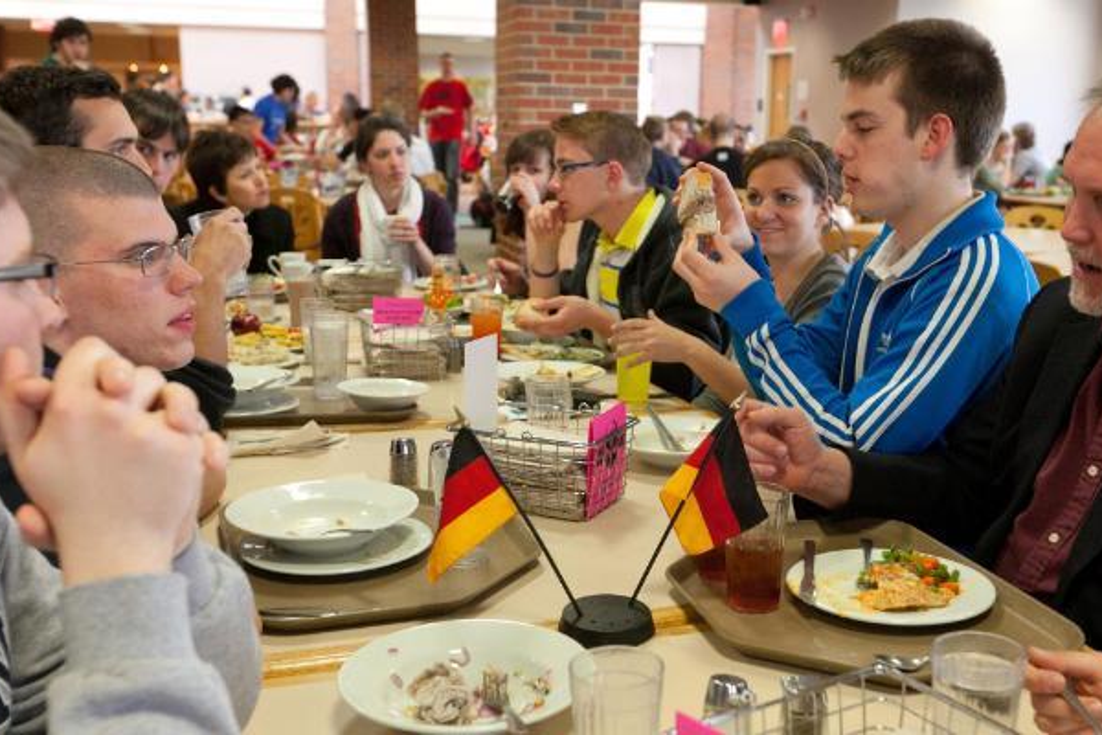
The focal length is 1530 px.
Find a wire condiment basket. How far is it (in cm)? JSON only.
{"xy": [562, 469], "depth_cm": 190.6}
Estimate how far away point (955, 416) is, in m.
2.072
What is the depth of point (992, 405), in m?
2.063
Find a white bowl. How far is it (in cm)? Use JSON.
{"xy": [322, 513], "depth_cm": 183.5}
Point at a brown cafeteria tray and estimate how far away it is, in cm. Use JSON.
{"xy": [858, 638], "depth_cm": 157.3}
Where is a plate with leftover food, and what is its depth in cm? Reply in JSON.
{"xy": [897, 587], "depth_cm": 164.3}
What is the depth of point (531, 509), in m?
1.938
